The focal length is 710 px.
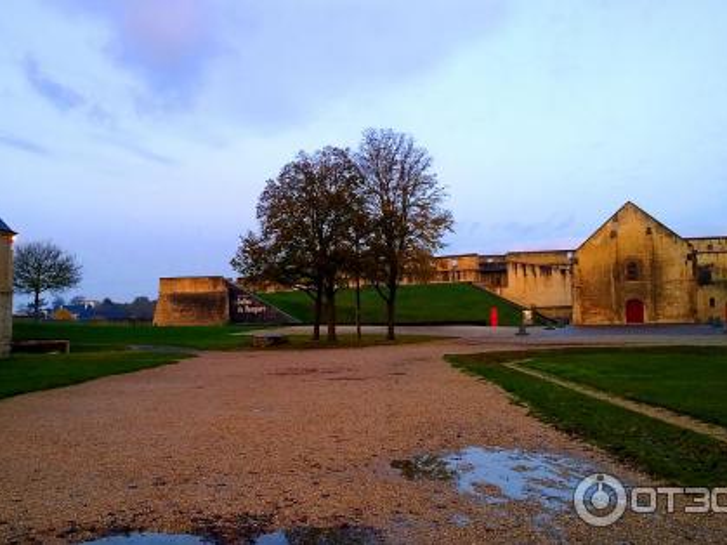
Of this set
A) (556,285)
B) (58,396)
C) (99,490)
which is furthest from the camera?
(556,285)

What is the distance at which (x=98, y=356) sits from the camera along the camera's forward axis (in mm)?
26755

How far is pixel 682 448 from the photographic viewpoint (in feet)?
27.4

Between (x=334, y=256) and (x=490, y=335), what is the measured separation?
35.3ft

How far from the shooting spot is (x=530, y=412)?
11.9 meters

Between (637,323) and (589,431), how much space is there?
157 ft

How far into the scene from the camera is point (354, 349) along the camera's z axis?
31.4 meters

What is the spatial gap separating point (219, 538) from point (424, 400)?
342 inches

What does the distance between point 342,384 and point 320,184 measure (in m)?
19.3

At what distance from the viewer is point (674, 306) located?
179ft

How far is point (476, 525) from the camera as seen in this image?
5581mm

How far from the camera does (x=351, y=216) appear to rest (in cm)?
3483

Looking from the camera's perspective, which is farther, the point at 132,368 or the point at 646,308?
the point at 646,308

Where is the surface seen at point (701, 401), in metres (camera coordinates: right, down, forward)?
(5.42, 2.08, 11.88)

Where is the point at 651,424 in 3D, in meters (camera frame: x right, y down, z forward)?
(3.91, 2.07, 10.03)

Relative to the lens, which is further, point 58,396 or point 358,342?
point 358,342

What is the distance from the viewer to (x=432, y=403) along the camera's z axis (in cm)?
1309

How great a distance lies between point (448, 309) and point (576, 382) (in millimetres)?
43915

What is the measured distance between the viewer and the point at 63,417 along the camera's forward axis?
452 inches

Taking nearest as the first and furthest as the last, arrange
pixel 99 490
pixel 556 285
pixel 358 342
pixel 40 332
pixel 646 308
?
pixel 99 490 < pixel 358 342 < pixel 40 332 < pixel 646 308 < pixel 556 285

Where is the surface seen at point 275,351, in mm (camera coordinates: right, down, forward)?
(-3929, 3497, 31376)

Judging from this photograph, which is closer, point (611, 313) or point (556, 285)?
point (611, 313)

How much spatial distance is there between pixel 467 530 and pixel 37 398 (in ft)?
38.2
